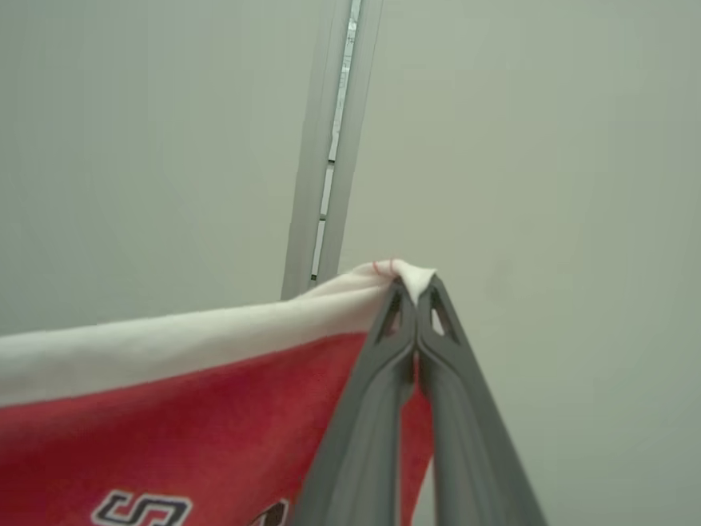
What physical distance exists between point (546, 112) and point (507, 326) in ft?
1.027

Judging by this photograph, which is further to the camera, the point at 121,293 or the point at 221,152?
the point at 121,293

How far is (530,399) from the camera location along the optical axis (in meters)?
0.581

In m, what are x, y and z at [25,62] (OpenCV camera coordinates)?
(-0.525, -0.325, 0.674)

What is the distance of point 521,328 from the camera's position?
56.5 centimetres

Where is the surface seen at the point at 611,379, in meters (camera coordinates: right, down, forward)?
(0.388, 0.175, 0.544)

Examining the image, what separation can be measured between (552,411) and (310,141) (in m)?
0.556

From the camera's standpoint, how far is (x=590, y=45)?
0.486 metres

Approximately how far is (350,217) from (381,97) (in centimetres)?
18.2

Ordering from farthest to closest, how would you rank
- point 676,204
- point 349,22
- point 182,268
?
point 182,268 > point 349,22 > point 676,204

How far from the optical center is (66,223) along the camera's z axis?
0.709m

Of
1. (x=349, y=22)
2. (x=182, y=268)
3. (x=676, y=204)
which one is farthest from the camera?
(x=182, y=268)

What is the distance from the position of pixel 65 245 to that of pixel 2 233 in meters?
0.131

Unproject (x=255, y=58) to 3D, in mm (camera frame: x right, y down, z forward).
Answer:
(-139, -301, 592)

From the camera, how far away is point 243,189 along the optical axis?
625mm

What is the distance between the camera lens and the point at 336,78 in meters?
0.596

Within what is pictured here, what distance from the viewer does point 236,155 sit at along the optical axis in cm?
62.2

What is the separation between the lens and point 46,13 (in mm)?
652

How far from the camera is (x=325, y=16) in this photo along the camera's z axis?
1.845ft

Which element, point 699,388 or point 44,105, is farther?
point 44,105

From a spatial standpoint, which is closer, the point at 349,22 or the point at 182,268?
the point at 349,22

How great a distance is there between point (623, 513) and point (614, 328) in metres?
0.315

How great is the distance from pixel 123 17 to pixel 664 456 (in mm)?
1071
